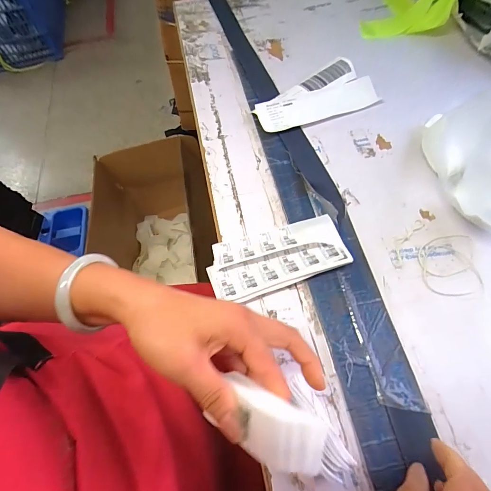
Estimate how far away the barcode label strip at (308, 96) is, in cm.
50.9
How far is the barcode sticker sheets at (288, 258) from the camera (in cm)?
36.5
